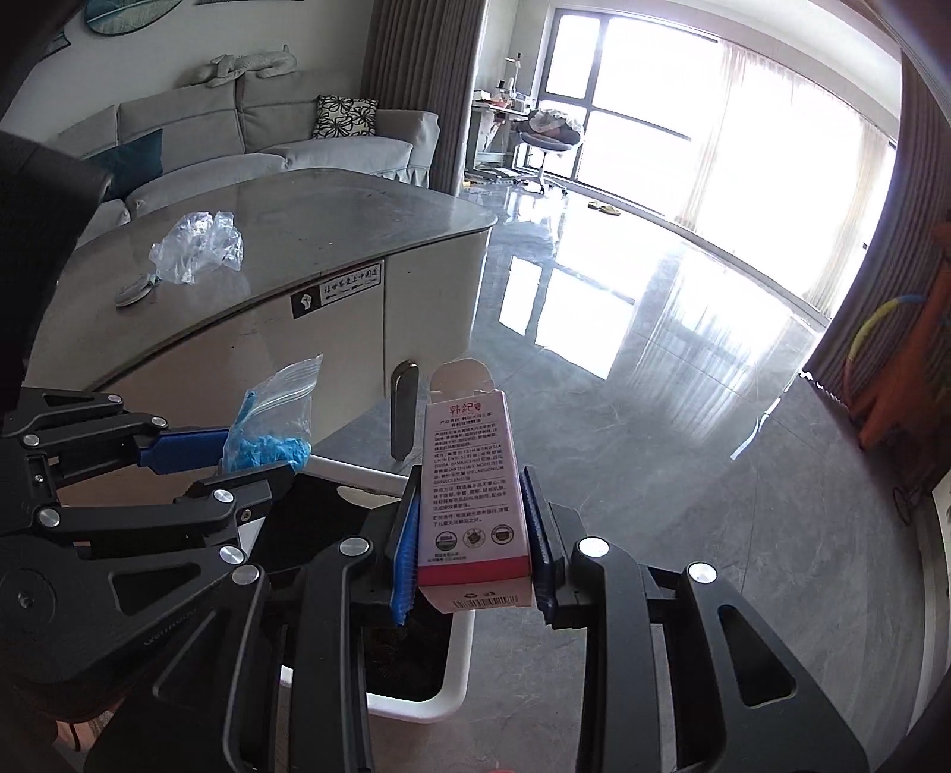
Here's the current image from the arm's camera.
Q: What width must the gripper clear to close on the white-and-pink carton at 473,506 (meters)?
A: 0.028 m
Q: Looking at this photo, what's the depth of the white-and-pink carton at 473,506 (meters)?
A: 0.096 m
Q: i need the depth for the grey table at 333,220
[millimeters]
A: 426 mm
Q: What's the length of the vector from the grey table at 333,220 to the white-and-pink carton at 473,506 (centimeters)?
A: 46.0 cm
